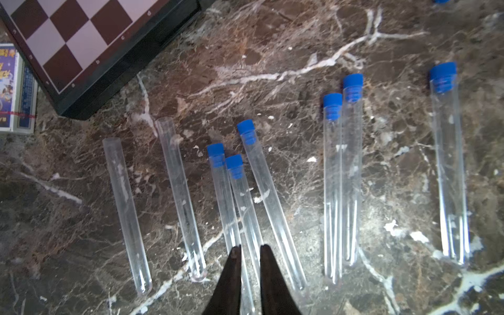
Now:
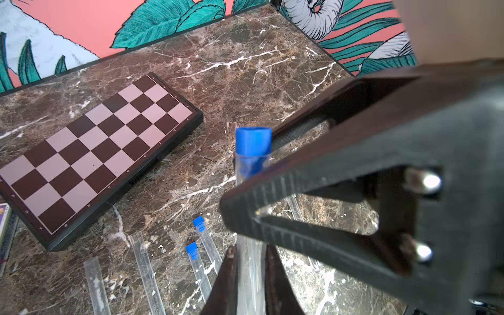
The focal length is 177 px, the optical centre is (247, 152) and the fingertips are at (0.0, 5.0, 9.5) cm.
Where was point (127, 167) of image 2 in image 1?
[148, 7]
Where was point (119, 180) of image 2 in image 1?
[136, 27]
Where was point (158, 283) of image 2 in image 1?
[191, 194]
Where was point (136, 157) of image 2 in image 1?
out of view
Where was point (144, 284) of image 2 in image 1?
[173, 188]
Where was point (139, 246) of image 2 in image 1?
[168, 139]
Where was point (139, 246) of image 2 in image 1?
[169, 138]
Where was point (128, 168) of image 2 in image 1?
[150, 9]
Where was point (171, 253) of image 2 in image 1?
[209, 160]
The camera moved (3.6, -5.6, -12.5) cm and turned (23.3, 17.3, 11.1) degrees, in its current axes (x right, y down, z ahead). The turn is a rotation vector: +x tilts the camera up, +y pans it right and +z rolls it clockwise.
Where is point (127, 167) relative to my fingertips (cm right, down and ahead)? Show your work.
Match in image 1: (148, 7)
Lens distortion: small, but non-square pixels can throw off triangulation
Depth ≈ 28.1 cm
Right of the camera = (x - centre x) × depth / focal length = (127 - 247) × 28.1 / 177 = -19.1 cm
Down from the camera = (y - centre y) × depth / focal length = (167 - 152) × 28.1 / 177 = 2.4 cm
From the fingertips = (right, down, depth) - fingertips = (-19.1, 2.4, 28.1) - (0.0, 5.0, 9.5) = (-19.1, -2.6, 18.6) cm
Would the fingertips close on that exact spot? no
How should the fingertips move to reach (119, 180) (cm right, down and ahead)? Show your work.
Match in image 1: (136, 27)
Lens distortion: small
Without the rotation = (136, 27) rotated by (-23.3, -17.3, -11.1) degrees = (54, 125)
Disparity in x = 54 - 119 = -65 px
Pixels from centre = 54 - 247 = -193 px
Depth = (focal length × move right - pixels from centre × move ahead) / disparity = (177 × 3.6 - (-193) × (-12.5)) / (-65) = (637.2 - 2412.5) / (-65) = -1775.3 / (-65) = 27.3 cm
Right of the camera ≈ -19.9 cm
Down from the camera ≈ 4.0 cm
From the fingertips = (right, down, depth) - fingertips = (-19.9, 4.0, 27.3) - (0.0, 5.0, 9.5) = (-19.9, -1.0, 17.8) cm
Would the fingertips close on that exact spot? no
